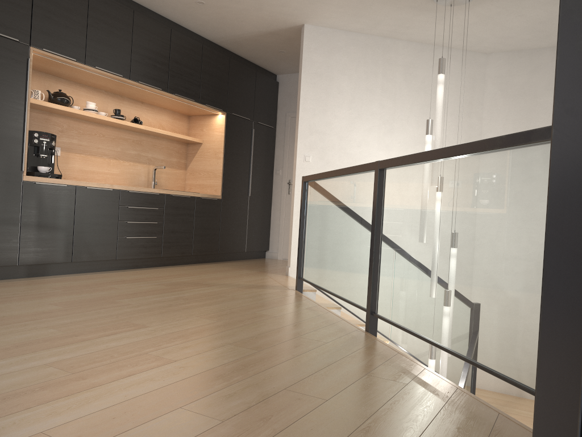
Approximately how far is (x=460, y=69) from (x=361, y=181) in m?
3.42

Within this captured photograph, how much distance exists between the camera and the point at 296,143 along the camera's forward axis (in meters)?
5.44

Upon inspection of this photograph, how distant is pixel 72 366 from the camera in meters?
2.02

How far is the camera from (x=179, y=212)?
5721mm

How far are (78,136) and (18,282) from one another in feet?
5.99

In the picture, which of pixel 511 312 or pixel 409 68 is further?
pixel 409 68

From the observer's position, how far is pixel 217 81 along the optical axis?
6182 mm

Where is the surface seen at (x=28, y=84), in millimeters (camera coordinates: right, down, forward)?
(-2126, -1082, 4076)

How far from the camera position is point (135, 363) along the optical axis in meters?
2.11

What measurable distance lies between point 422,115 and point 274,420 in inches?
189

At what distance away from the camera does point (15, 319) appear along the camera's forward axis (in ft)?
9.01

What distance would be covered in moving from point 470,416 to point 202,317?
177 cm

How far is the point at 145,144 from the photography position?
5997mm

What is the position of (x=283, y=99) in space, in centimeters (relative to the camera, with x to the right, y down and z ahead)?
(-11, -173, 736)

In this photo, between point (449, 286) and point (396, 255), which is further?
point (396, 255)

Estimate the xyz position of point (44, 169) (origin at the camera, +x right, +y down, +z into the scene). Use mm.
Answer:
(-2112, -417, 4321)

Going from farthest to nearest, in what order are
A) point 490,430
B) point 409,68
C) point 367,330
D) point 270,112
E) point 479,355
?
point 270,112, point 409,68, point 367,330, point 479,355, point 490,430

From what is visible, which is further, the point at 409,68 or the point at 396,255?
the point at 409,68

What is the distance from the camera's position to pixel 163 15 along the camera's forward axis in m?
5.37

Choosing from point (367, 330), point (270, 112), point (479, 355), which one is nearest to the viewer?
point (479, 355)

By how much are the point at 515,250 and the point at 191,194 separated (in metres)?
4.52

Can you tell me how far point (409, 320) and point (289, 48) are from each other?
4.53 metres

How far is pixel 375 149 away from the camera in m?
5.63
